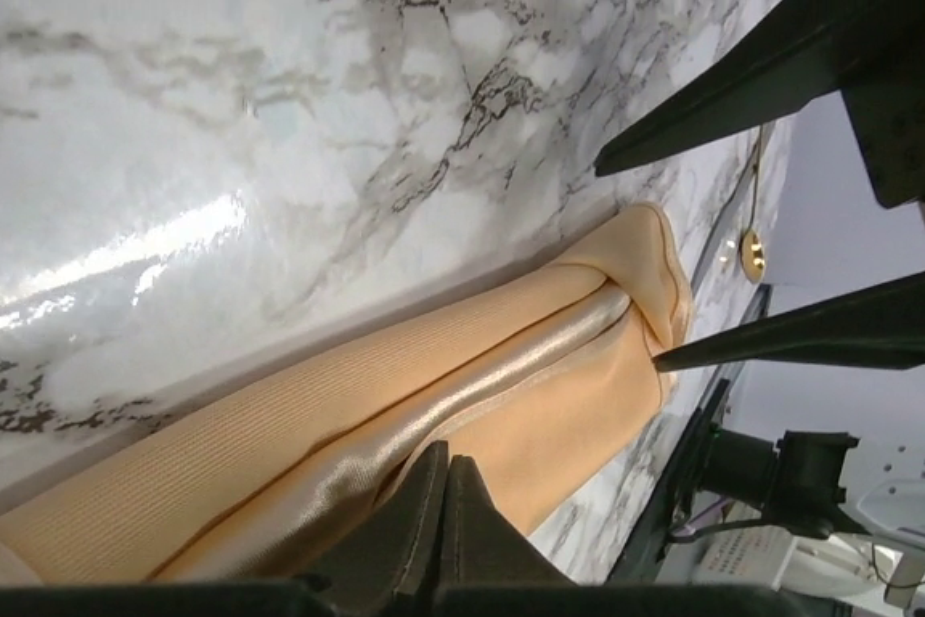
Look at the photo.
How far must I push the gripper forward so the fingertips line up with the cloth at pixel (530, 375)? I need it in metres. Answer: ~0.031 m
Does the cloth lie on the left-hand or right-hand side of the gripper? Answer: right
